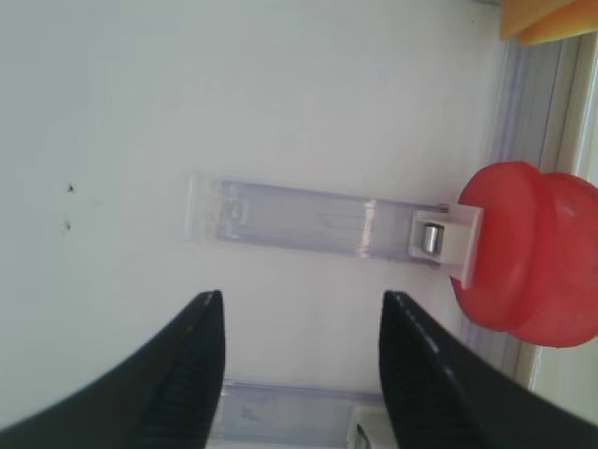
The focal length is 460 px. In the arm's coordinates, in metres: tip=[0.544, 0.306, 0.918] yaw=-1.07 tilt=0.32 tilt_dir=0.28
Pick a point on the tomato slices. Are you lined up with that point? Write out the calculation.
Tomato slices: at (529, 253)
Where the gripper would land: (281, 238)
Gap right in the image ≈ 0.096 m
Gap up in the image ≈ 0.004 m
Image right, in the arm's axes = (cos(yaw), sin(yaw)) = (cos(-1.07), sin(-1.07)) = (0.480, -0.877)
Image up, in the arm's axes = (-sin(yaw), cos(yaw)) = (0.877, 0.480)
Move = gap right × image right + gap up × image up = 0.096 × (0.480, -0.877) + 0.004 × (0.877, 0.480) = (0.050, -0.082) m
Goal = tip + move = (0.544, 0.306) + (0.050, -0.082) = (0.594, 0.224) m
Distance to move = √(0.050² + (-0.082)²) = 0.096 m
Lined up (within 0.02 m)? 0.096 ≥ 0.02, so no
